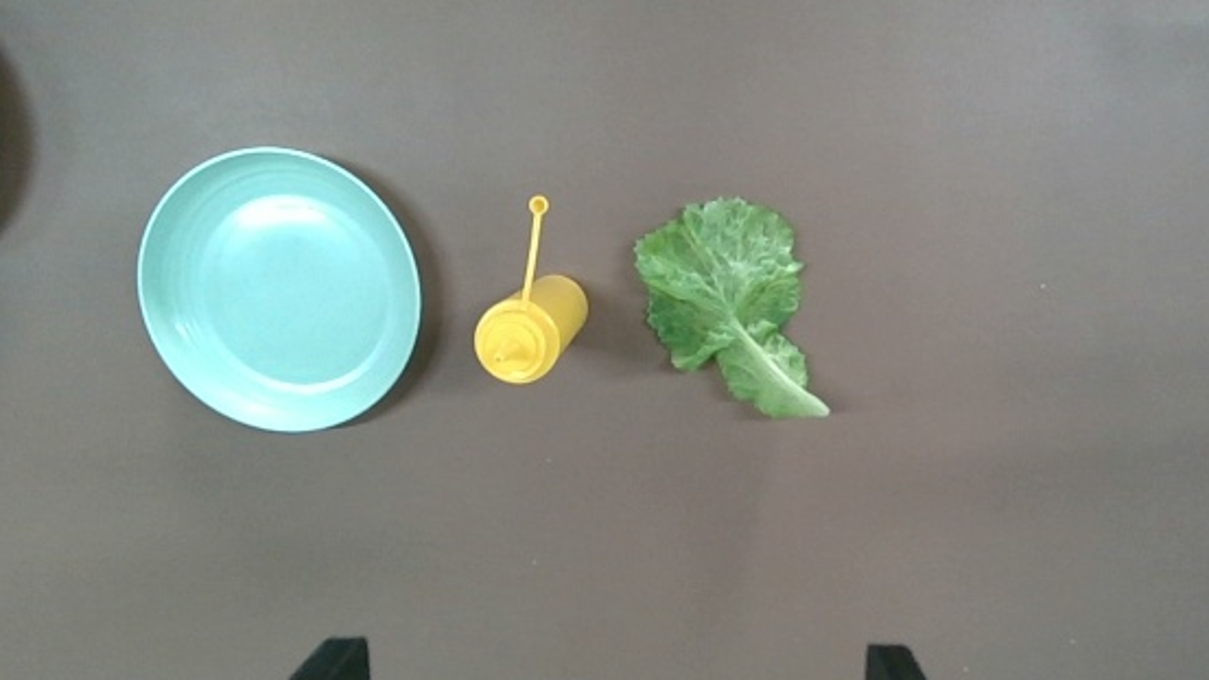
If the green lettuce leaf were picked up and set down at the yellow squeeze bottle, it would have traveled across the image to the left.
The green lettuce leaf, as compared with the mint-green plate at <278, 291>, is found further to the right in the image.
